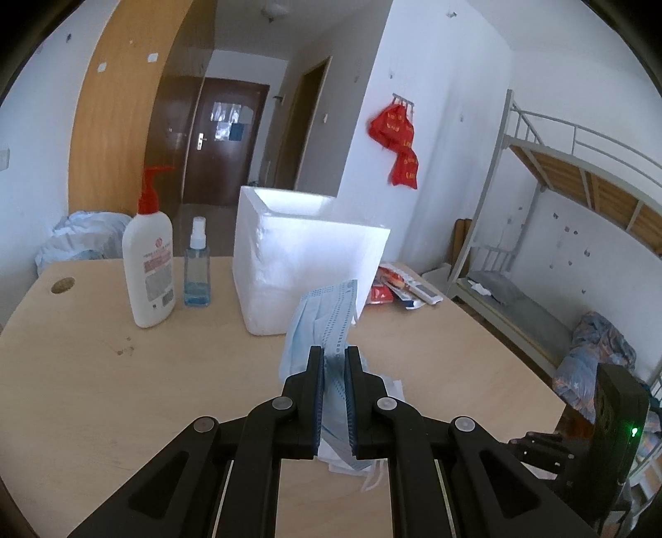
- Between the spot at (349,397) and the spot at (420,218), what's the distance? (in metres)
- Estimated: 2.15 meters.
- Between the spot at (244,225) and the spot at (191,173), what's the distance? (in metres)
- Estimated: 3.78 meters.
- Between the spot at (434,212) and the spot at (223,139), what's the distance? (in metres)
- Estimated: 3.11 meters.
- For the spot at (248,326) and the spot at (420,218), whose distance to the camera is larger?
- The spot at (420,218) is the farther one.
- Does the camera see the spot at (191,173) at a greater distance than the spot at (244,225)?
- Yes.
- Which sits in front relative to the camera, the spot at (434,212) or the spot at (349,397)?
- I'd say the spot at (349,397).
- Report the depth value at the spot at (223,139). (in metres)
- Somewhere near 3.06 meters.
